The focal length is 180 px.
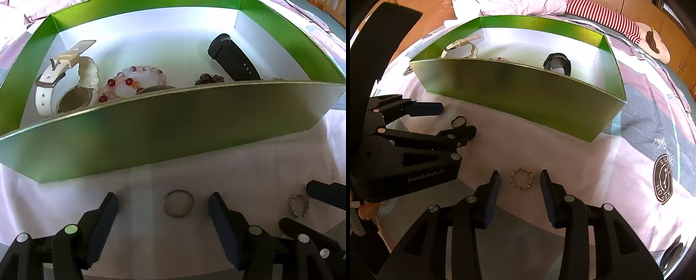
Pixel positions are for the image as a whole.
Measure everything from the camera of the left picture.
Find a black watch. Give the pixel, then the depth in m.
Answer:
(234, 56), 0.157 m

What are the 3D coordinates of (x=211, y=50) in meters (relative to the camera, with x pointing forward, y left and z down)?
(0.169, -0.041, -0.096)

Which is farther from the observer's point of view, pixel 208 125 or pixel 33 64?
pixel 33 64

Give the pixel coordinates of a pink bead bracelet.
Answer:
[133,82]

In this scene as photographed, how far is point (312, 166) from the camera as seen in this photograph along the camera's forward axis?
12.9 centimetres

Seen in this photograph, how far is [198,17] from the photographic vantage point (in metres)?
0.21

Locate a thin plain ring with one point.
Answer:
(179, 203)

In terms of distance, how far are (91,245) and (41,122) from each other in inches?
2.30

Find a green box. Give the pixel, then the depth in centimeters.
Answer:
(162, 128), 8.9 centimeters

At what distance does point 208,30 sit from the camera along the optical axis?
0.23 meters

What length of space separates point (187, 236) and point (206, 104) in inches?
3.30

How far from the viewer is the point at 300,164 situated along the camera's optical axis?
0.13 meters

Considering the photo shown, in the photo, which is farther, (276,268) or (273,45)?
(273,45)

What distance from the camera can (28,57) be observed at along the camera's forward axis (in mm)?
113

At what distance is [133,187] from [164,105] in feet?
0.23

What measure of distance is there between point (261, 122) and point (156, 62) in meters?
0.13

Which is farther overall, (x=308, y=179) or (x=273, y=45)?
(x=273, y=45)

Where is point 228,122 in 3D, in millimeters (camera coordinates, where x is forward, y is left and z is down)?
(99, -32, -10)

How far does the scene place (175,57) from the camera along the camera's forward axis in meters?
0.19

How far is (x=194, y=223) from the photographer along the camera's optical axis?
109mm

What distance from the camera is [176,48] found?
198 millimetres

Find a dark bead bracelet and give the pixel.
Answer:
[209, 79]

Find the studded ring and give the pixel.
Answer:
[300,205]
